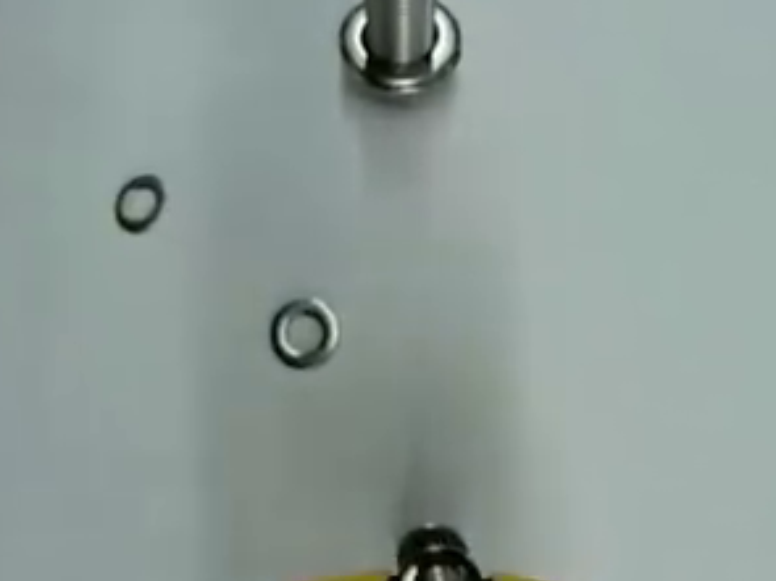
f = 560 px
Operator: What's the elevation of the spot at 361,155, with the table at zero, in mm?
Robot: Approx. 0 mm.
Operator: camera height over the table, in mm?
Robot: Approx. 154 mm.
